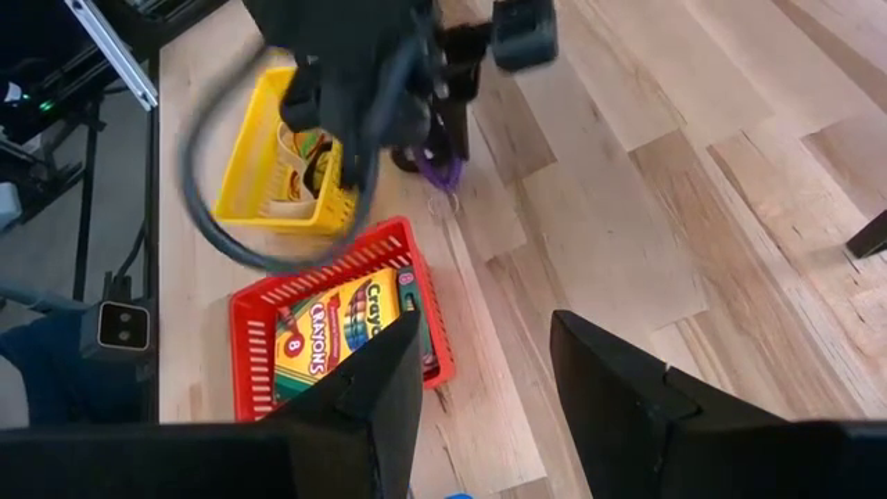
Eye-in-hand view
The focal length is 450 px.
Suppose you trimmed away the left half of the picture. Would most of the yellow basket located at (x=257, y=172) remain? No.
Does the yellow basket located at (x=257, y=172) appear somewhere other than left of the photo's centre? No.
